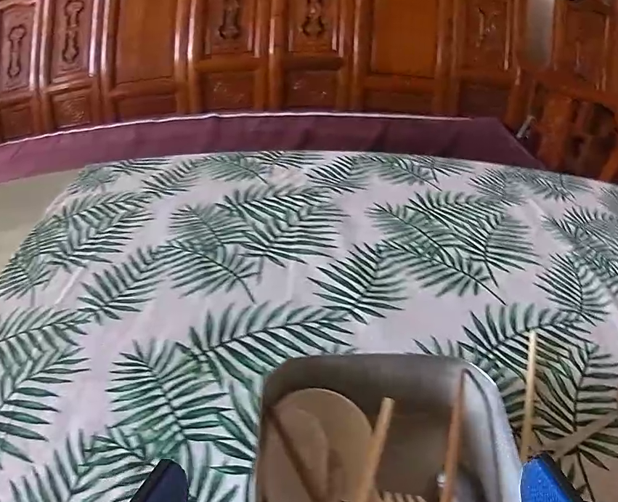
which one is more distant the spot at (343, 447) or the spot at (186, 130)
The spot at (186, 130).
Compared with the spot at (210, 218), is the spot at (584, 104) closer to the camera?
No.
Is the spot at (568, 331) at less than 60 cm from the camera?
Yes.
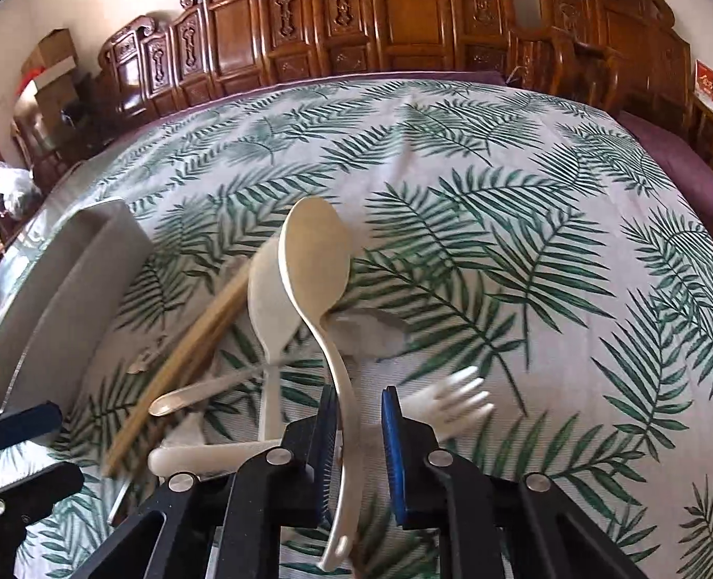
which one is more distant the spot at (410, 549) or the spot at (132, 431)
The spot at (132, 431).
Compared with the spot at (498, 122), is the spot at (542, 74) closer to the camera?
No.
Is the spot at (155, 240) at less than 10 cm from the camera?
No.
